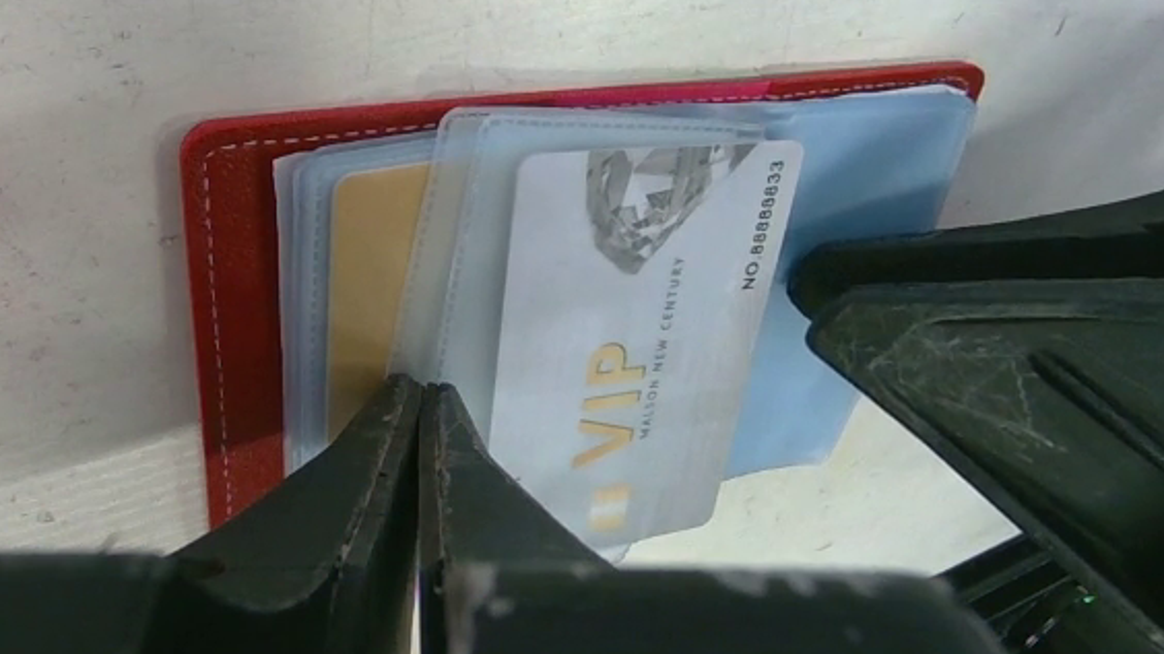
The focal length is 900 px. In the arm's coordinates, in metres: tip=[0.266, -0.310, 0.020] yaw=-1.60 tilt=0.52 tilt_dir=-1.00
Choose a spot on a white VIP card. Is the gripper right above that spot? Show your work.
White VIP card: at (644, 223)
Spot straight below the gripper: (391, 355)
Gap right in the image ≈ 0.042 m
Gap up in the image ≈ 0.022 m
Image right, in the arm's axes = (cos(yaw), sin(yaw)) = (cos(-1.60), sin(-1.60)) = (-0.029, -1.000)
Image up, in the arm's axes = (-sin(yaw), cos(yaw)) = (1.000, -0.029)
Move = gap right × image right + gap up × image up = 0.042 × (-0.029, -1.000) + 0.022 × (1.000, -0.029) = (0.021, -0.043) m
Target = tip + move = (0.266, -0.310) + (0.021, -0.043) = (0.287, -0.353) m
Length of the move = √(0.021² + (-0.043)²) = 0.048 m
Lined up (within 0.02 m)? 0.048 ≥ 0.02, so no
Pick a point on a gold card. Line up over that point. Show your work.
Gold card: at (378, 197)
Spot straight below the gripper: (391, 355)
Gap right in the image ≈ -0.003 m
Gap up in the image ≈ 0.035 m
Image right, in the arm's axes = (cos(yaw), sin(yaw)) = (cos(-1.60), sin(-1.60)) = (-0.029, -1.000)
Image up, in the arm's axes = (-sin(yaw), cos(yaw)) = (1.000, -0.029)
Move = gap right × image right + gap up × image up = -0.003 × (-0.029, -1.000) + 0.035 × (1.000, -0.029) = (0.035, 0.002) m
Target = tip + move = (0.266, -0.310) + (0.035, 0.002) = (0.301, -0.308) m
Length of the move = √(0.035² + 0.002²) = 0.035 m
Lined up to begin with (within 0.02 m)? 0.035 ≥ 0.02, so no
